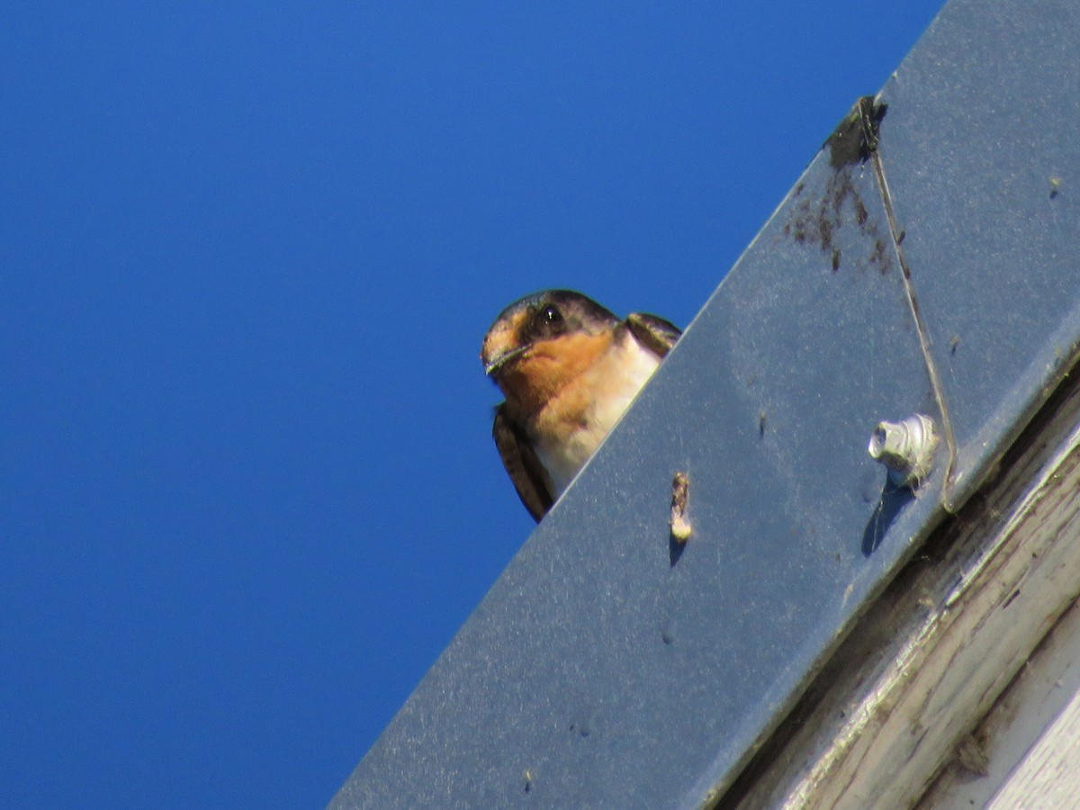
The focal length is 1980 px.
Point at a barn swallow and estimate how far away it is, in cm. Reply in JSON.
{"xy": [563, 384], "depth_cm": 45.0}
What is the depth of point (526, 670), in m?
0.26
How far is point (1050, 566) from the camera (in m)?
0.24
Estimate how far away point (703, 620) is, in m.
0.25
